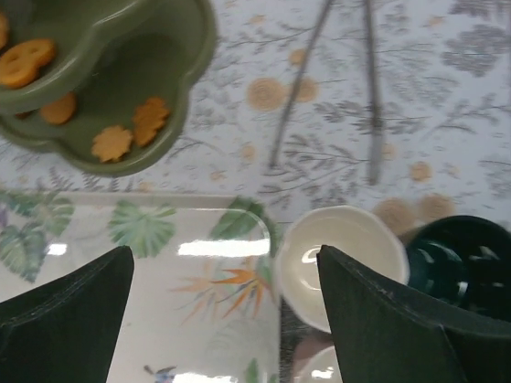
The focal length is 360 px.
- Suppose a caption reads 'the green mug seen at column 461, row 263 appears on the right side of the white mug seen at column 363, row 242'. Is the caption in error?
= no
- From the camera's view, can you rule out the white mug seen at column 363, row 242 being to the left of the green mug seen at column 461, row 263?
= no
